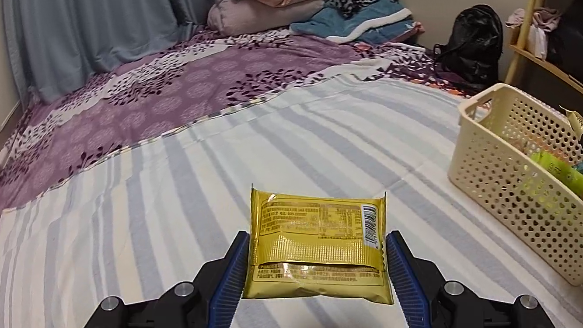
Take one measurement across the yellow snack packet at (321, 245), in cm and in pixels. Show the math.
Physical size ≈ 5.9 cm
Edge pixels: (249, 243), (383, 248)
Apparent size = √((383 - 249)² + (248 - 243)²) = 134 px
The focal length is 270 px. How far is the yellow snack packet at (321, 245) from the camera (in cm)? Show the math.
Distance from the camera = focal length · physical size / apparent size = 270 · 5.9 / 134 = 11.9 cm
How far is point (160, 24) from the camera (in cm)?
104.1
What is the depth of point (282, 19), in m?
1.180
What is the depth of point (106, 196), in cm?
34.0
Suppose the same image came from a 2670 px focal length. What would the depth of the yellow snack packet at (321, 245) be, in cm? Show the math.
Distance from the camera = focal length · physical size / apparent size = 2670 · 5.9 / 134 = 117.6 cm
